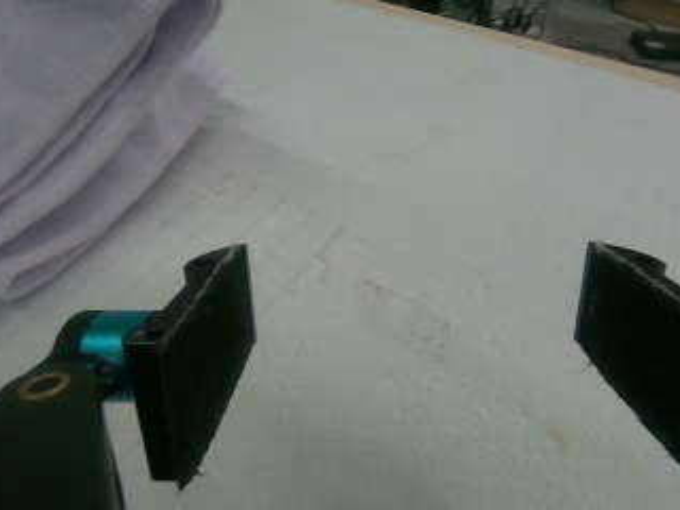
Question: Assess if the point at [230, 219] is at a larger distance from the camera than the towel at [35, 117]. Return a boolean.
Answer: True

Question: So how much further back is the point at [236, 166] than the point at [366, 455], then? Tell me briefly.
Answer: The gap is 4.5 in.

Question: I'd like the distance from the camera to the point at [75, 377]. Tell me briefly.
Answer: 2.5 in, roughly.

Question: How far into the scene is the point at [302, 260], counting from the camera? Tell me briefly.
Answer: I'd estimate 8.8 in.

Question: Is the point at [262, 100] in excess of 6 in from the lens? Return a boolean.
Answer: True

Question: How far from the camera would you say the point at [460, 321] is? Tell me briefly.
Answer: Depth: 7.8 in.

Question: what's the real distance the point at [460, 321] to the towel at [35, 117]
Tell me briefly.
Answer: The distance is about 7.5 in.

